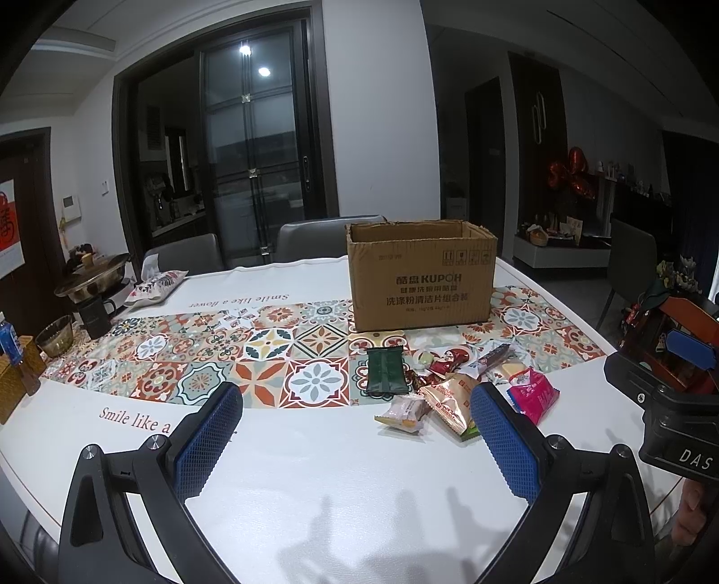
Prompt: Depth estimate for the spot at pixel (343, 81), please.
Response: approximately 113.7 cm

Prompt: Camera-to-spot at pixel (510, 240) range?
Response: approximately 247.5 cm

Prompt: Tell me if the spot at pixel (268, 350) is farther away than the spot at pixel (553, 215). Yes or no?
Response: no

